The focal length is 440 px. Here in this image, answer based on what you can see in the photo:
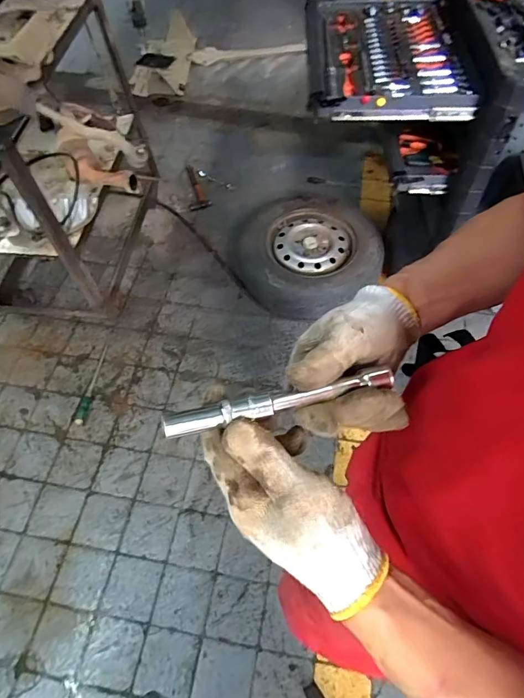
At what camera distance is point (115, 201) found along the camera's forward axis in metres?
2.060

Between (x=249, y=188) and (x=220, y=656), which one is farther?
(x=249, y=188)

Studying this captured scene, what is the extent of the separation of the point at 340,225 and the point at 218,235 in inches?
23.04

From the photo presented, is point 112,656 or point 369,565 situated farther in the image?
point 112,656

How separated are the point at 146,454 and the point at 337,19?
1.519 metres

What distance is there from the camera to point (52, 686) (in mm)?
1245

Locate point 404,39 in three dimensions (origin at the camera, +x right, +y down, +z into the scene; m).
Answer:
(0.411, -0.895, 1.195)

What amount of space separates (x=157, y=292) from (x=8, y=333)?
60.0 centimetres

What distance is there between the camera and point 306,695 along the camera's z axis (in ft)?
3.905

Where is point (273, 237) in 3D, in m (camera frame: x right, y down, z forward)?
(0.050, -0.472, 1.803)

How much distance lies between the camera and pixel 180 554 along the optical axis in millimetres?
1384

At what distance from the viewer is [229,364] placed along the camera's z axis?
1.700 meters

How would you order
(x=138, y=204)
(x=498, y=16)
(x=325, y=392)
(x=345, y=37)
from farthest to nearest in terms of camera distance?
(x=138, y=204) > (x=345, y=37) > (x=498, y=16) > (x=325, y=392)

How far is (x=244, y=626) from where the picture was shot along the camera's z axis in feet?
4.226

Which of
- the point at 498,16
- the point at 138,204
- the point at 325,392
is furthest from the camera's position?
the point at 138,204

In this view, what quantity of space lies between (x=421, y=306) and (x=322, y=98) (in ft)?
2.768

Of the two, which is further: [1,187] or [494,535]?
[1,187]

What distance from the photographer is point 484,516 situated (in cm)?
31.5

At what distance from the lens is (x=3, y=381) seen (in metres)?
1.694

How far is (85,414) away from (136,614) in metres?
0.655

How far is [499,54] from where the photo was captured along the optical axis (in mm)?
951

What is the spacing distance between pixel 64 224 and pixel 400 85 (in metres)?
1.127

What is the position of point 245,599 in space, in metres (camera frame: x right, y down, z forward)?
(-0.045, 0.724, 1.324)
